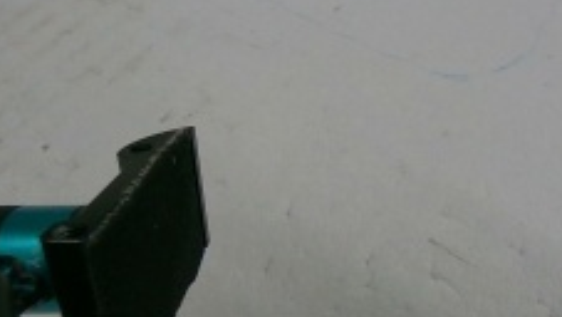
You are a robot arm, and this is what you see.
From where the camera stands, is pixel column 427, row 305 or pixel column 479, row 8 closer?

pixel column 427, row 305

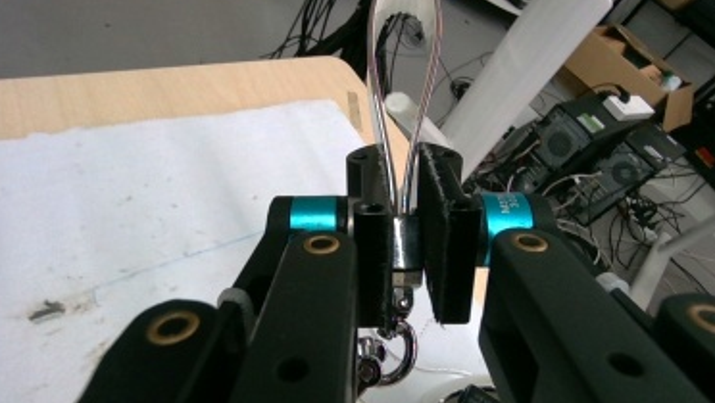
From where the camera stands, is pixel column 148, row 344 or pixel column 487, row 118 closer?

pixel column 148, row 344

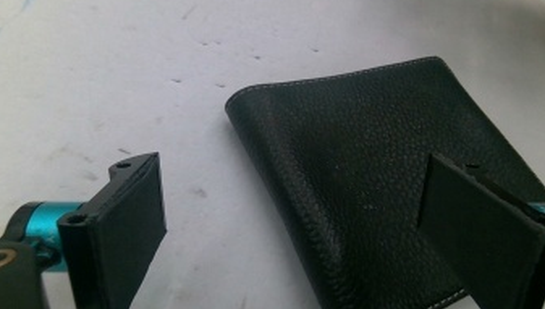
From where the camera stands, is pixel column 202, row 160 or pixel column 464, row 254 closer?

pixel column 464, row 254

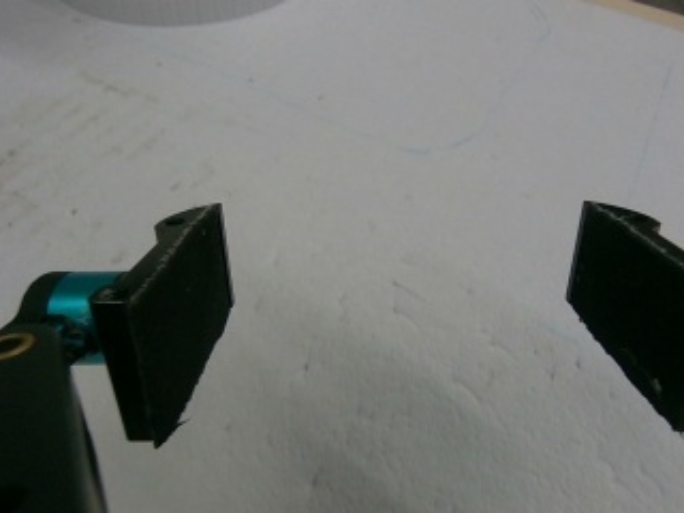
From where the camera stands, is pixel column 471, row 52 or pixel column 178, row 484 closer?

pixel column 178, row 484

